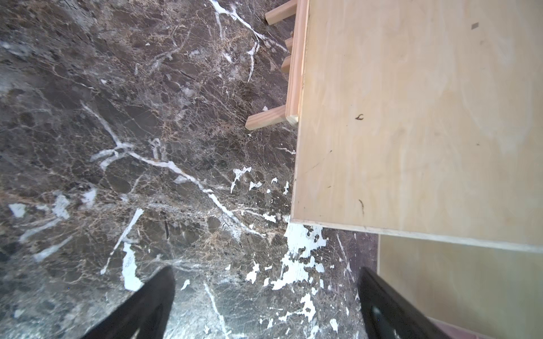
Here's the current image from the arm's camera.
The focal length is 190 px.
Centering the claw on the small wooden support seen at (x=272, y=18) means moving it 1.2 centimeters to the right and 15.2 centimeters up.
For the TCP to aim directly at the pale plywood board seen at (x=432, y=66), the required in-plane correction is 12.8 centimeters to the right and 8.8 centimeters up.
In this image, the depth of the small wooden support seen at (x=272, y=18) is roughly 30.3 centimeters.
Ignoring sideways offset, the pale plywood board seen at (x=432, y=66) is ahead of the fingertips along the approach axis by 10.1 centimeters.
